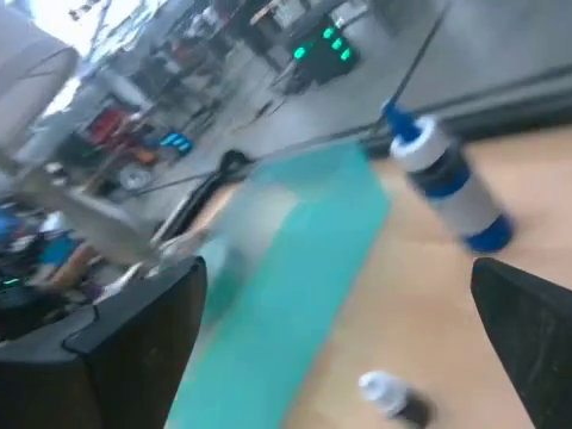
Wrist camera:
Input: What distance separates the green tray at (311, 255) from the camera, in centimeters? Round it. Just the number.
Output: 29
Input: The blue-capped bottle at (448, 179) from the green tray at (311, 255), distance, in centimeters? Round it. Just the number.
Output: 12
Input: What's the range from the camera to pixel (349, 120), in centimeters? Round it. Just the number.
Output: 275
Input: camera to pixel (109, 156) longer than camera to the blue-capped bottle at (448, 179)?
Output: yes
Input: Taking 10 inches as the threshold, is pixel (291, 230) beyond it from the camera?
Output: yes
